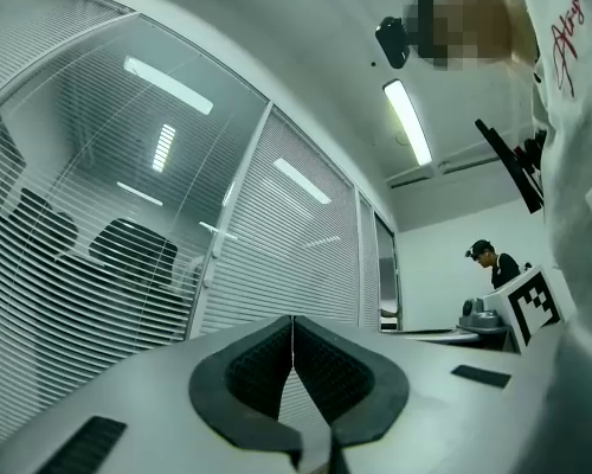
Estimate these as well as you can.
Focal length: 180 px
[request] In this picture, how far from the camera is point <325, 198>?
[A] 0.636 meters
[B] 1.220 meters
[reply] B
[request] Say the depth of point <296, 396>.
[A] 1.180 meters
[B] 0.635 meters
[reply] B
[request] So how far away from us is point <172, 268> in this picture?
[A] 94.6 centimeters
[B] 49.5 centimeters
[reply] B
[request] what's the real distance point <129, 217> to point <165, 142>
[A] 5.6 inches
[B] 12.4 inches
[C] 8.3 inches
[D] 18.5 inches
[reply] B
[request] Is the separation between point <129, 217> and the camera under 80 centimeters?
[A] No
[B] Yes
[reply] B
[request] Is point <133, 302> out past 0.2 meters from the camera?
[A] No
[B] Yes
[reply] B
